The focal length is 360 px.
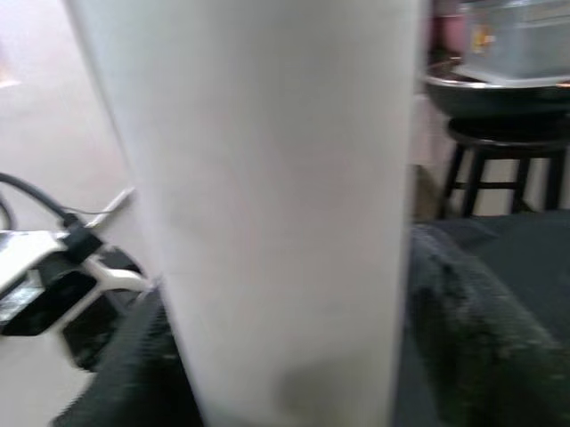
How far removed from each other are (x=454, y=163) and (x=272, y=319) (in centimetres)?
102.6

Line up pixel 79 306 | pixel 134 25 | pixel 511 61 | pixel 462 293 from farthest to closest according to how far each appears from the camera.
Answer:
pixel 511 61
pixel 79 306
pixel 462 293
pixel 134 25

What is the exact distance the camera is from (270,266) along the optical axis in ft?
0.18

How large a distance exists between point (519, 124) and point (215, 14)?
3.194 feet

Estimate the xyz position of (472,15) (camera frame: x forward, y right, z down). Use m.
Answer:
(0.794, 0.417, -0.427)

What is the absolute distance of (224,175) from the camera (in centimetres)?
5.0

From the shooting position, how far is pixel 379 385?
2.65 inches

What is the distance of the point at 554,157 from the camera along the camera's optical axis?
2.736 feet

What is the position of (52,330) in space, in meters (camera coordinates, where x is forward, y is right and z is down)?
(0.217, -0.139, 0.073)

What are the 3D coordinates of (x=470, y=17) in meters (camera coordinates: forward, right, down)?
(0.800, 0.416, -0.427)

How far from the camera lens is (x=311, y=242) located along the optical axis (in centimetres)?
5.4

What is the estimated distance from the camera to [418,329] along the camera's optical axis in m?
0.07

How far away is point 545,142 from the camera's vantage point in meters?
0.81

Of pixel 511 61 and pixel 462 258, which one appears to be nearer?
pixel 462 258

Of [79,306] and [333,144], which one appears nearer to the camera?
[333,144]

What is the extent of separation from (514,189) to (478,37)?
15.33 inches

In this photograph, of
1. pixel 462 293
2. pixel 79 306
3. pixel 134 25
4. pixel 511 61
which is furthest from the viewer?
pixel 511 61

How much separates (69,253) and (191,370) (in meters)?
0.20

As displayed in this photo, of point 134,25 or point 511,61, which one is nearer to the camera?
point 134,25

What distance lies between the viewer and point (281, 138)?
0.05m

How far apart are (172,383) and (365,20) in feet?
0.20

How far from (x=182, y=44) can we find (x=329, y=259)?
0.115 feet

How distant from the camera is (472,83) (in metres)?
0.82
